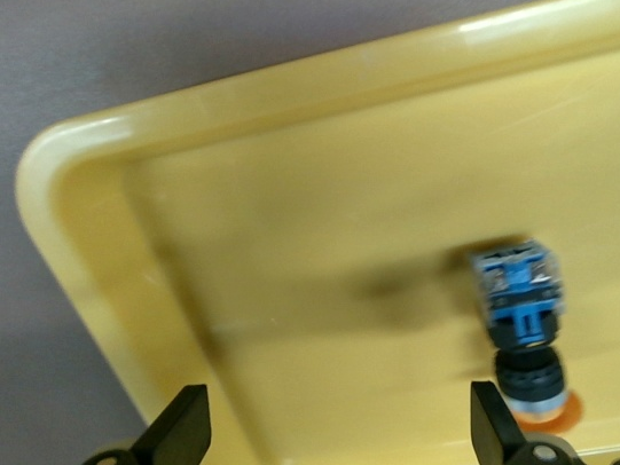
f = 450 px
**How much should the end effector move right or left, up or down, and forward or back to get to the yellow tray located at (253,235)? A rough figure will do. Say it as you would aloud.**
Four centimetres to the left, five centimetres up, four centimetres forward

